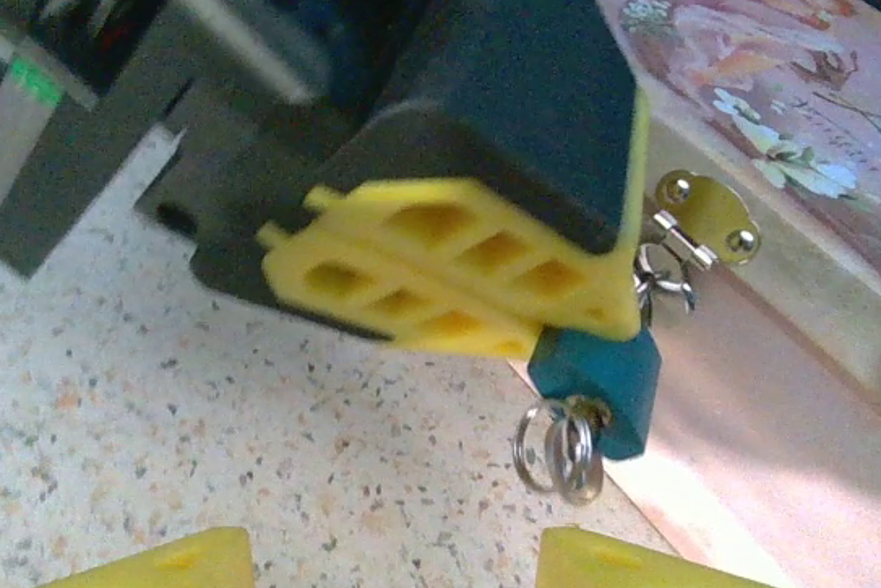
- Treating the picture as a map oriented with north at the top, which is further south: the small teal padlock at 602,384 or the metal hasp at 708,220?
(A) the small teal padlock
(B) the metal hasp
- (A)
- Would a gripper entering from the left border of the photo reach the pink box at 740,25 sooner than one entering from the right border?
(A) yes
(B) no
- (B)
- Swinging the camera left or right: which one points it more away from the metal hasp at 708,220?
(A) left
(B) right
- (A)
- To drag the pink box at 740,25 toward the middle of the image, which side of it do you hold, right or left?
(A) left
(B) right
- (A)
